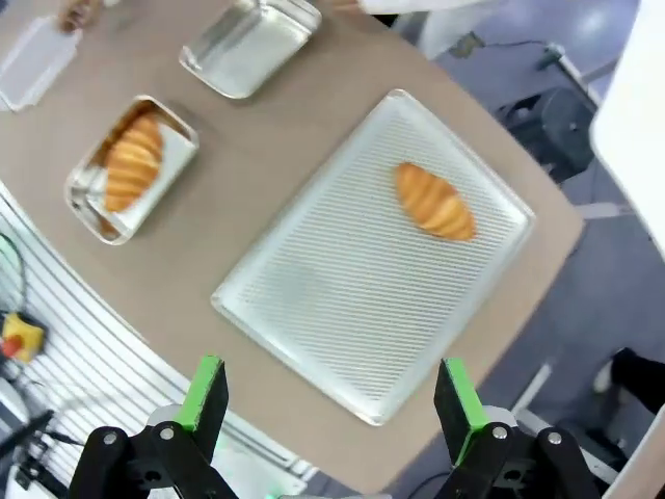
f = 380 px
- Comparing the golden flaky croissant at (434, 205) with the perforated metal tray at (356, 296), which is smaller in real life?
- The golden flaky croissant.
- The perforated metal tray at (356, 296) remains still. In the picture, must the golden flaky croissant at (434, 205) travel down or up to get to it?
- Down.
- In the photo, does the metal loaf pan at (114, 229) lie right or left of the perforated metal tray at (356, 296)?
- Left.
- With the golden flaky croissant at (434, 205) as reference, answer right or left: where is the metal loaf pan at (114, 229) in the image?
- Left.
